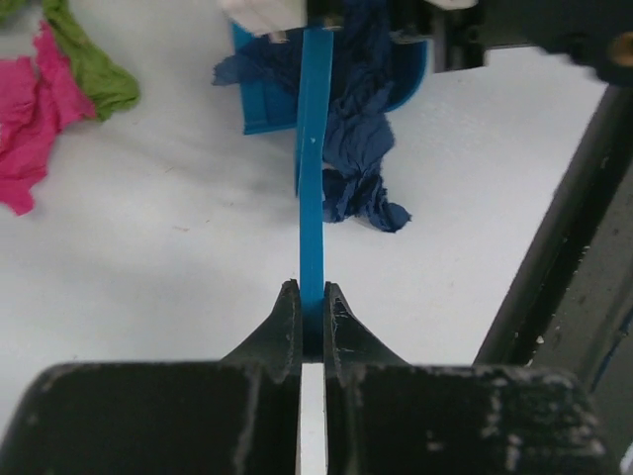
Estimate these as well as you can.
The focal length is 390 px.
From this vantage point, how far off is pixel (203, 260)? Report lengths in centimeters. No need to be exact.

Depth: 26 centimeters.

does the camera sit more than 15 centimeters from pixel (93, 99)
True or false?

true

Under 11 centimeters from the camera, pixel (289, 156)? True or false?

false

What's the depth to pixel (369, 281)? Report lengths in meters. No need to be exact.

That's 0.28 meters.

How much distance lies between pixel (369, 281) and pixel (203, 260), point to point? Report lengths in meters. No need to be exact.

I get 0.12 meters.

